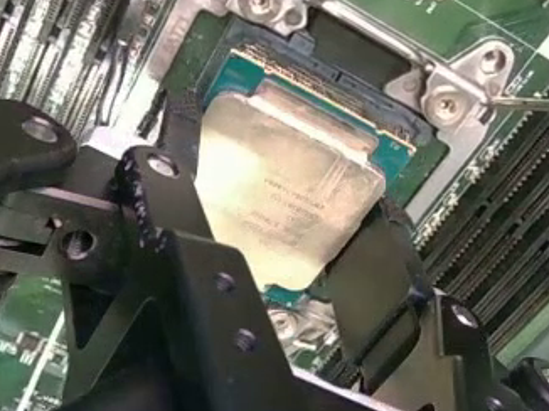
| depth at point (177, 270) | 84 millimetres |
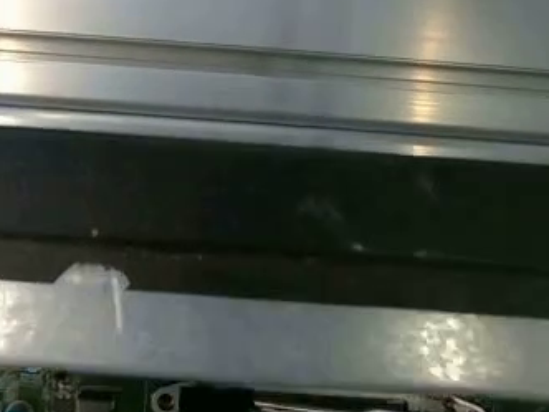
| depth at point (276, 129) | 228 millimetres |
